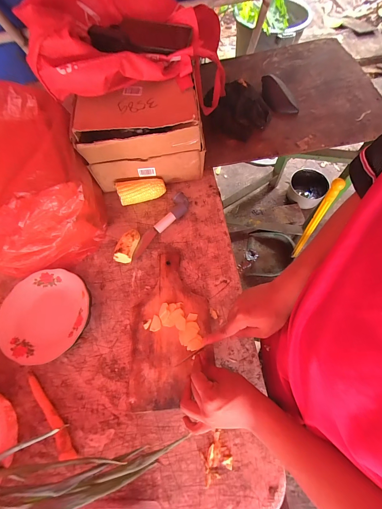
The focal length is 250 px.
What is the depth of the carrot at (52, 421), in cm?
45.4
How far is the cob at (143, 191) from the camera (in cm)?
61.9
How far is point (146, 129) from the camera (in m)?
0.527
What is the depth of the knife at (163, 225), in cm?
58.7
